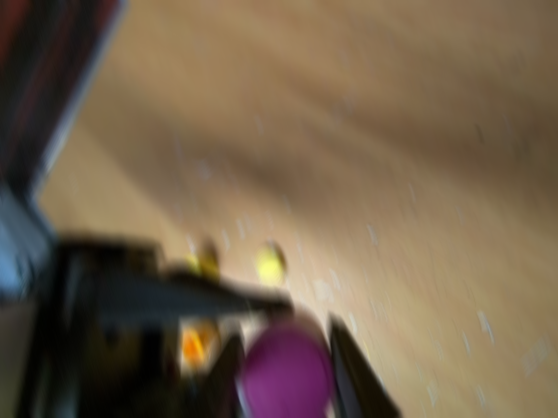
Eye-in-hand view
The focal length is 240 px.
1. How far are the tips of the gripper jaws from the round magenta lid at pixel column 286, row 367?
0.017 m
